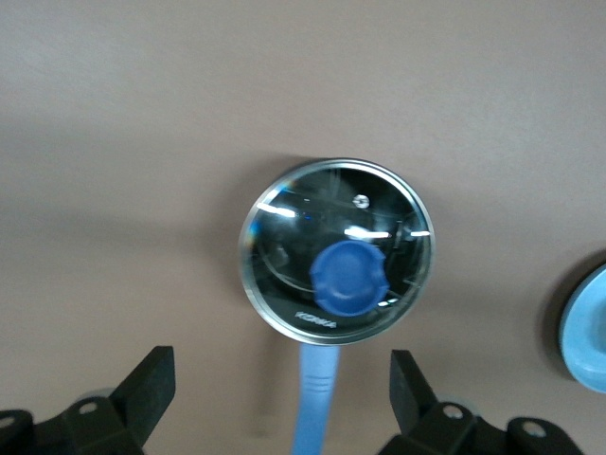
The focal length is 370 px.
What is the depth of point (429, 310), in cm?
44.2
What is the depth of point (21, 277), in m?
0.384
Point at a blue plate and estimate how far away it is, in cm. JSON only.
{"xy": [583, 319], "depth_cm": 44.4}
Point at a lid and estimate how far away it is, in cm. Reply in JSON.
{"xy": [356, 277], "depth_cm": 28.3}
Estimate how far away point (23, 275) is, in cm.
38.4
